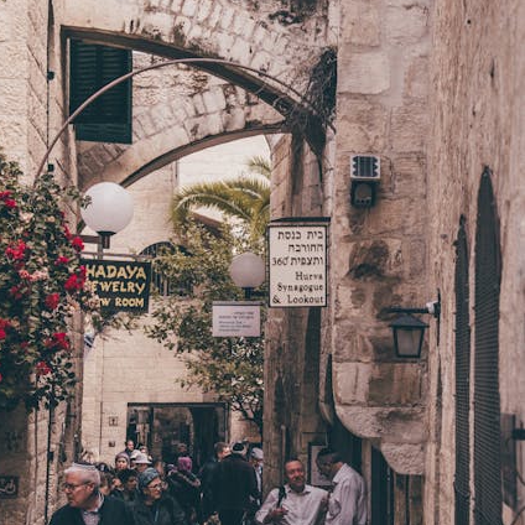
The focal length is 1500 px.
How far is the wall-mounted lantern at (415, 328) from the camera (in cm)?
782.4
